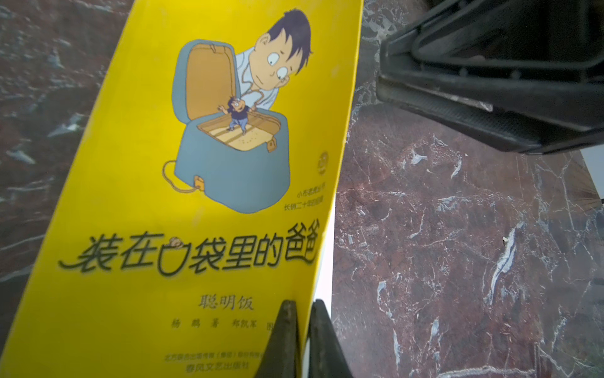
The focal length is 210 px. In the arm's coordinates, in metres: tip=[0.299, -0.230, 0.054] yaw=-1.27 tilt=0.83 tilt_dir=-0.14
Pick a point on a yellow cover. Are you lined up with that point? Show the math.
Yellow cover: at (183, 240)
Going straight down, the gripper lands at: (272, 291)
Error right in the picture ≈ -0.052 m
Error up in the picture ≈ 0.029 m
Picture right, in the arm's axes = (cos(yaw), sin(yaw)) = (cos(-1.27), sin(-1.27)) = (0.296, -0.955)
Picture up, in the arm's axes = (-sin(yaw), cos(yaw)) = (0.955, 0.296)
Move = error right × picture right + error up × picture up = -0.052 × (0.296, -0.955) + 0.029 × (0.955, 0.296) = (0.012, 0.058) m
Goal = tip + move = (0.299, -0.230) + (0.012, 0.058) = (0.311, -0.172) m
Length of the move = √(0.012² + 0.058²) = 0.059 m
Lined up (within 0.02 m)? 0.059 ≥ 0.02, so no
